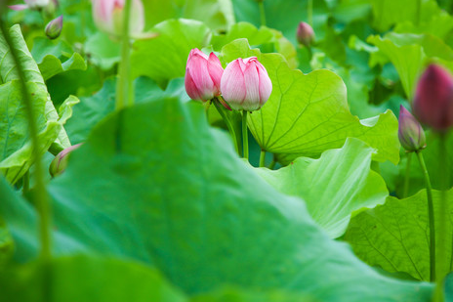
- camera-nearest of the large green lotus leaf near [309, 111] and the dark pink lotus bud near [437, 99]: dark pink lotus bud
- length estimate for the lotus bud pair near [227, 81] (m): 0.17
- the pink lotus bud near [115, 5] depth from viewpoint (m): 1.06
